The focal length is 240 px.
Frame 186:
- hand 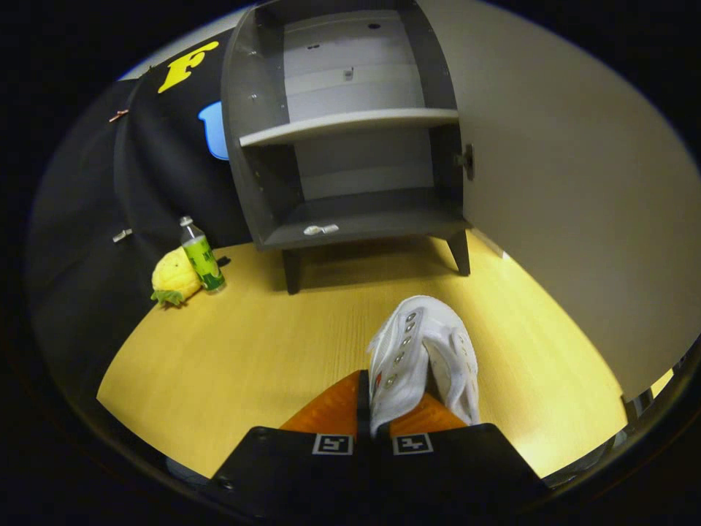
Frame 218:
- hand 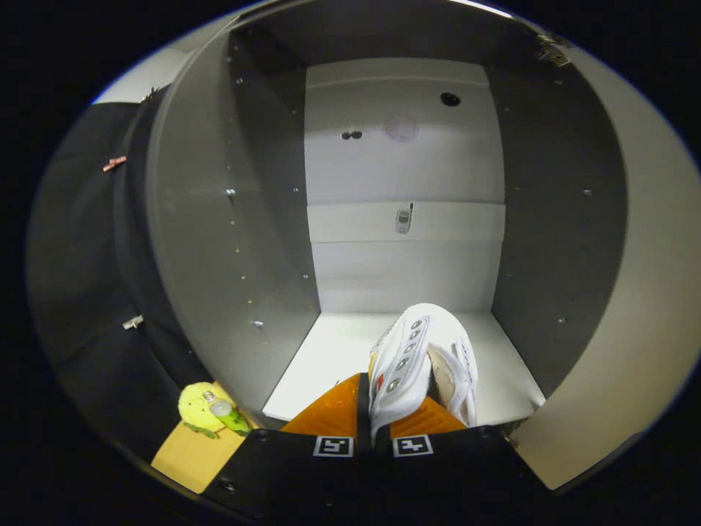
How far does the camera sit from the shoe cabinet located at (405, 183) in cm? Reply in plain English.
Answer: It's about 36.2 cm away.
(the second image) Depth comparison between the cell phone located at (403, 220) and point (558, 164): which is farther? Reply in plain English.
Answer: The more distant is the cell phone located at (403, 220).
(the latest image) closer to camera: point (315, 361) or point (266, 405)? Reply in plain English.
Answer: It's point (266, 405).
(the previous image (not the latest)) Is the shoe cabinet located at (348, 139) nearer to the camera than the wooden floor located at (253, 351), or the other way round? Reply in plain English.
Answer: The wooden floor, it seems.
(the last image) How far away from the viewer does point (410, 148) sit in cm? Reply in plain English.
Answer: Roughly 34.3 cm from the viewpoint.
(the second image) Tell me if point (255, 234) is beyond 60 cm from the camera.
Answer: No
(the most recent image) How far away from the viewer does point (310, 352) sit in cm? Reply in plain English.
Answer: The camera is 32.4 cm from point (310, 352).
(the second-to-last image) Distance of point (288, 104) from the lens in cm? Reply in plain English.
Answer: The camera is 47.0 cm from point (288, 104).
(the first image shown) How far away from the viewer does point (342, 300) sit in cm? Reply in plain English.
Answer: It's roughly 34.2 cm from the lens.
